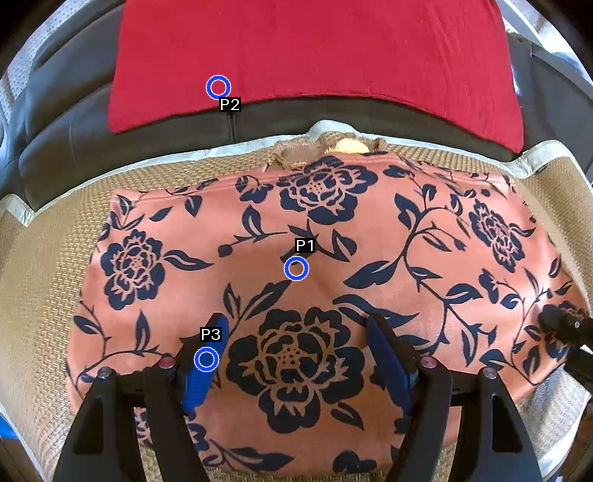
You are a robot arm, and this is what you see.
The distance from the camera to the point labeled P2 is 29.3 cm.
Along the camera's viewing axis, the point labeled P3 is 8.1 cm out.
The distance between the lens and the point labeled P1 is 14.4 cm.
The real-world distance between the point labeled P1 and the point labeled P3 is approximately 7.9 cm.
